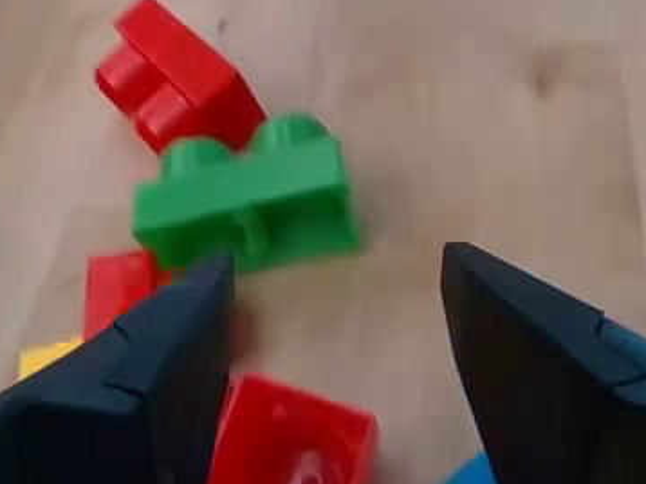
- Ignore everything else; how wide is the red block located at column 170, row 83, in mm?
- 37 millimetres
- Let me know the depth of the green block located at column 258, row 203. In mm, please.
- 164 millimetres
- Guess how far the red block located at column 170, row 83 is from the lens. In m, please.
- 0.201 metres
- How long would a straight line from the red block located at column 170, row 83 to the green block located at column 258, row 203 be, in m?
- 0.062 metres
